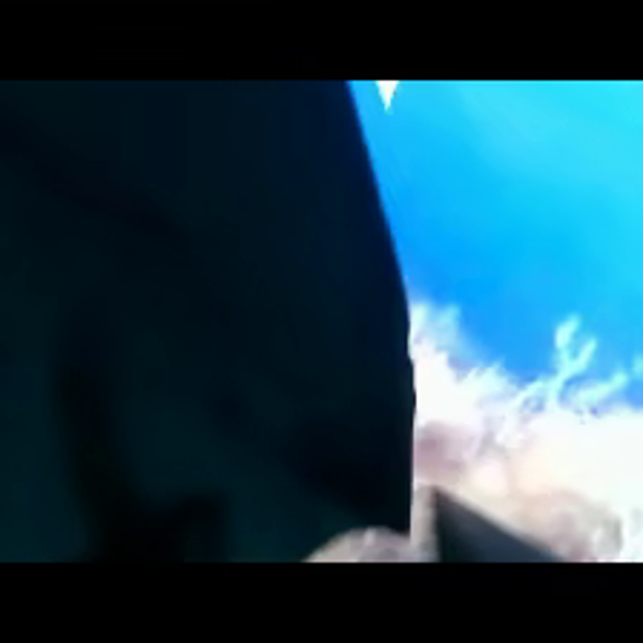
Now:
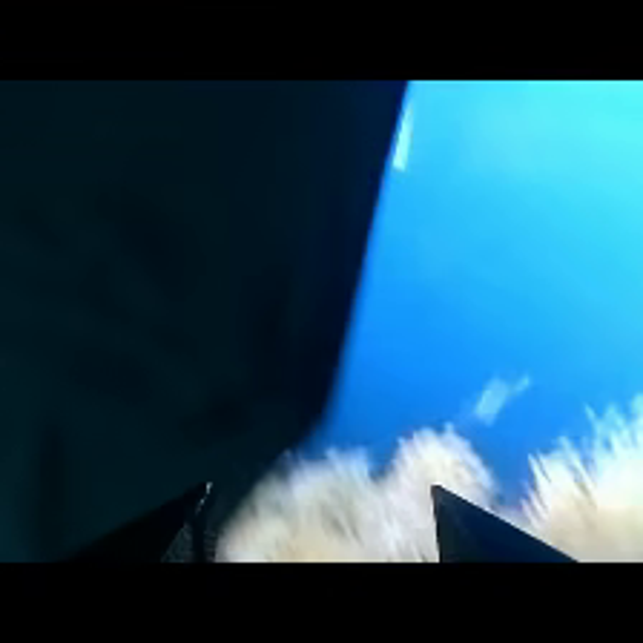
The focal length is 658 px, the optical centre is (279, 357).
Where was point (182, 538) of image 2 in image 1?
on the gripper
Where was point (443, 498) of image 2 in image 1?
on the gripper
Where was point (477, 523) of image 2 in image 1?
on the gripper
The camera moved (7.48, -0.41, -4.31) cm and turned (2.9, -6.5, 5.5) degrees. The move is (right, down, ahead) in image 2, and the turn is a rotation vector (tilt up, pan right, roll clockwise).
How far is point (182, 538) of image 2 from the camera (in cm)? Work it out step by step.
Same point in image 1: it moves with the camera, so can't triangulate
Depth ≈ 13.5 cm
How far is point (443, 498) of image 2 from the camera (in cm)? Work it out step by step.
Same point in image 1: it moves with the camera, so can't triangulate
Depth ≈ 15.4 cm
